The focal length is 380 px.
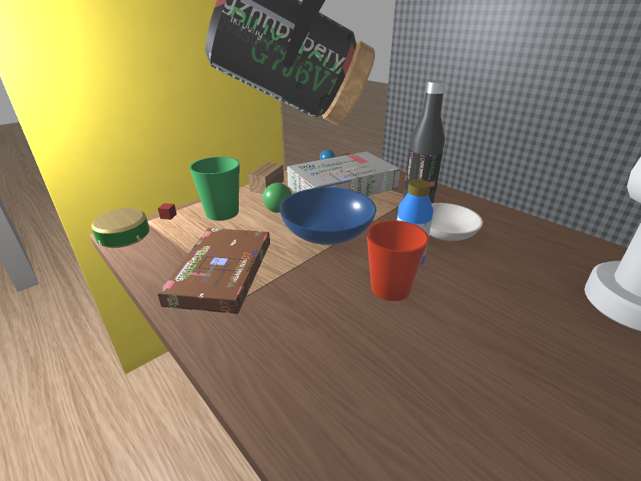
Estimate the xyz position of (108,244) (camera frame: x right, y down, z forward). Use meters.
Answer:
(-0.348, 0.006, 0.616)

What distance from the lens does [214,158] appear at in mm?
707

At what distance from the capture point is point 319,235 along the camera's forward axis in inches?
22.46

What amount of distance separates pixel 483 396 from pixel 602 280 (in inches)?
9.87

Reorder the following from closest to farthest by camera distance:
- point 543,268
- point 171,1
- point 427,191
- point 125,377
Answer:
point 427,191
point 543,268
point 171,1
point 125,377

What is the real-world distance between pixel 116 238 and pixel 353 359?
436 mm

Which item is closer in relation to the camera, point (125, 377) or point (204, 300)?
point (204, 300)

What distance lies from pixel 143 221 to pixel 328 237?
12.63 inches

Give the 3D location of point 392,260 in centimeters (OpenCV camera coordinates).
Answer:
(8.9, 2.5, 46.5)

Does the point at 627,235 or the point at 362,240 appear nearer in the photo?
the point at 362,240

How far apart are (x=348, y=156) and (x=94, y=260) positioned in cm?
72.5

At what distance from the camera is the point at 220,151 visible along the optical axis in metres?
1.12

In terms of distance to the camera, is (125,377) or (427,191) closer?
(427,191)

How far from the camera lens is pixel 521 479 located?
31.7cm

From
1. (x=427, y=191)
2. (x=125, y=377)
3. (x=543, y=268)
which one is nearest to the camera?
(x=427, y=191)

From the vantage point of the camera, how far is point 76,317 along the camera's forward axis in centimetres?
142.7

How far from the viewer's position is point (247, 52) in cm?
24.2

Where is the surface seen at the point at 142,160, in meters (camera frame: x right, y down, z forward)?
(-0.466, -0.208, 0.981)

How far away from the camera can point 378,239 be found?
1.715 ft

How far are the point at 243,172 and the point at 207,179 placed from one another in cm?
57.6

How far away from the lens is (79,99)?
0.84 meters

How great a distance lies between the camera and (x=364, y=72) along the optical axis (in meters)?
0.26

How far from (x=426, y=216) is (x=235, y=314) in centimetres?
29.5
